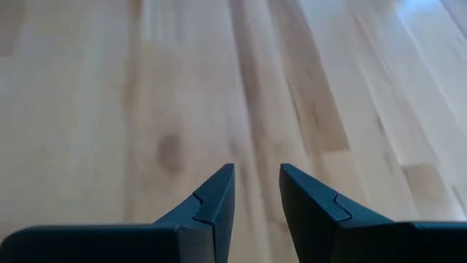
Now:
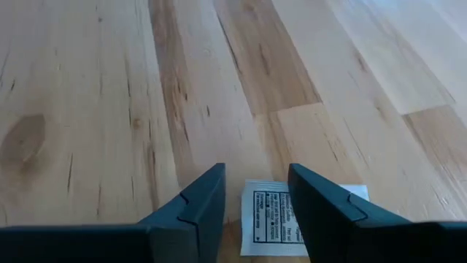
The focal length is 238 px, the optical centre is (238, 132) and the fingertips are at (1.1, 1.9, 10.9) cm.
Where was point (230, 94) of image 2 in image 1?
[292, 133]
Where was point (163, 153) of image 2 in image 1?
[252, 173]
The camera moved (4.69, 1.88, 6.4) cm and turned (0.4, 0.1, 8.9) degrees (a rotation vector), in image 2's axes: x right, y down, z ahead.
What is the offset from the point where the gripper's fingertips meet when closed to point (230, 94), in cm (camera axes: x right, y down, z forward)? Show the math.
In image 1: (292, 133)
Lens distortion: small
With the camera's turn undone = (292, 133) rotated by (-0.4, -0.1, -8.9) degrees = (291, 126)
Parallax in x = 291 − 230 = 61 px
Pixels from centre = 291 − 238 = 53 px
Depth = (focal length × move right − pixels from centre × move ahead) / parallax = (238 × 4.69 − 53 × 6.4) / 61 = (1116.22 − 339.2) / 61 = 777.02 / 61 = 12.7 cm
Right of the camera = (x − centre x) × depth / focal length = (230 − 238) × 12.7 / 238 = -0.4 cm
Down from the camera = (y − centre y) × depth / focal length = (94 − 132) × 12.7 / 238 = -2.0 cm
From the fingertips = (right, down, depth) − fingertips = (-0.4, -2.0, 12.7) − (1.1, 1.9, 10.9) = (-1.5, -3.9, 1.8) cm
Would the fingertips close on that exact spot? no
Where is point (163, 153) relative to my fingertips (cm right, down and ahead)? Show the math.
In image 1: (252, 173)
Lens distortion: small
With the camera's turn undone = (252, 173) rotated by (-0.4, -0.1, -8.9) degrees = (258, 172)
Parallax in x = 258 − 163 = 95 px
Pixels from centre = 258 − 238 = 20 px
Depth = (focal length × move right − pixels from centre × move ahead) / parallax = (238 × 4.69 − 20 × 6.4) / 95 = (1116.22 − 128) / 95 = 988.22 / 95 = 10.4 cm
Right of the camera = (x − centre x) × depth / focal length = (163 − 238) × 10.4 / 238 = -3.3 cm
Down from the camera = (y − centre y) × depth / focal length = (153 − 132) × 10.4 / 238 = 0.9 cm
From the fingertips = (right, down, depth) − fingertips = (-3.3, 0.9, 10.4) − (1.1, 1.9, 10.9) = (-4.4, -1.0, -0.5) cm
Would the fingertips close on that exact spot? maybe
